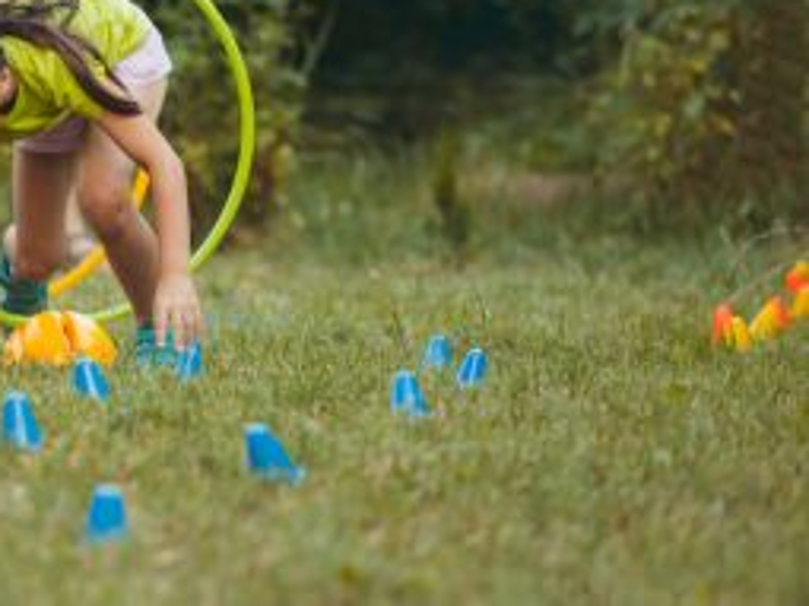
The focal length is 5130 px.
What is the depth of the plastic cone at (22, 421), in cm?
847.7
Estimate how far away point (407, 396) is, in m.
9.273
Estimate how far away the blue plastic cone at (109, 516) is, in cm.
714.1
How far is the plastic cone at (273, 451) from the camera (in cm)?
798.8
